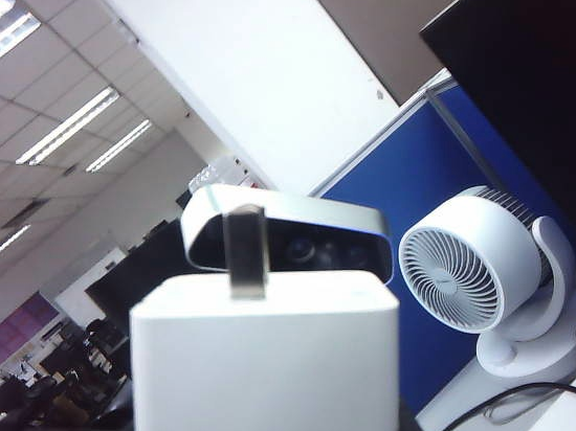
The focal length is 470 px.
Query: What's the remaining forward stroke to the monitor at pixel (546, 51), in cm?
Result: 32.0 centimeters.
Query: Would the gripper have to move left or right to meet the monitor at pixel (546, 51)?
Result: Right.
